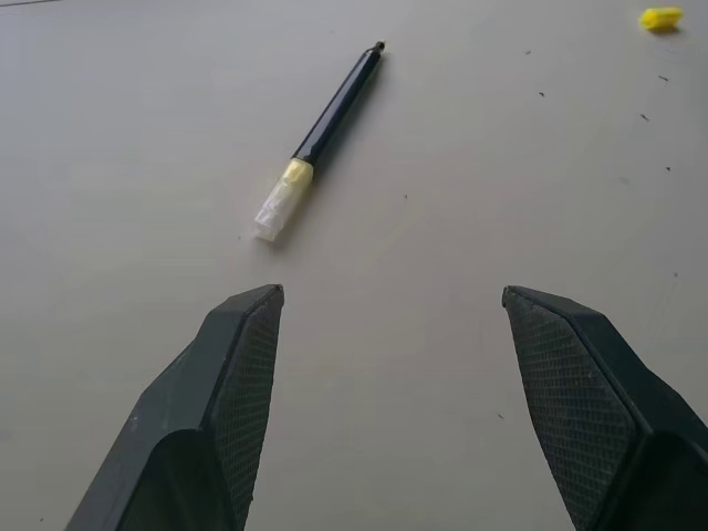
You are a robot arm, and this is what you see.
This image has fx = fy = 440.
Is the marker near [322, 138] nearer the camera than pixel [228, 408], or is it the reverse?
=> pixel [228, 408]
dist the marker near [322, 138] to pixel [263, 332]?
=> roughly 13.4 cm
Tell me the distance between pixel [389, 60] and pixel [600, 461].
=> roughly 22.2 cm
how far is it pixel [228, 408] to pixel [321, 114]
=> roughly 17.0 cm
